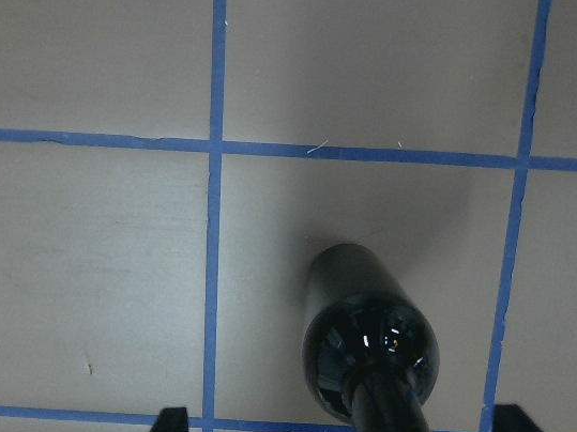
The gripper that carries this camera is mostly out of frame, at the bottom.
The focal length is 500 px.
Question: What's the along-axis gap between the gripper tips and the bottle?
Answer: Still 3.0in.

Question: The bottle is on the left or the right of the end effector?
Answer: Right.

